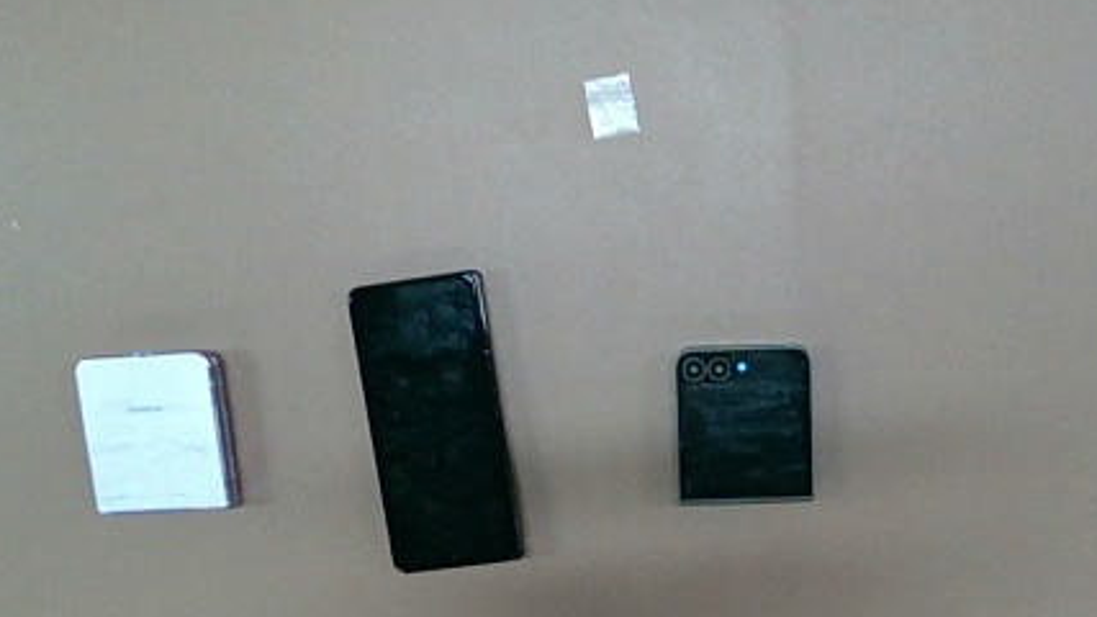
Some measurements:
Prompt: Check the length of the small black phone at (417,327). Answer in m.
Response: 0.155 m

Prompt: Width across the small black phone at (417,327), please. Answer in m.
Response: 0.070 m

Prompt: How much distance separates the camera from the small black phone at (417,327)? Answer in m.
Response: 0.523 m

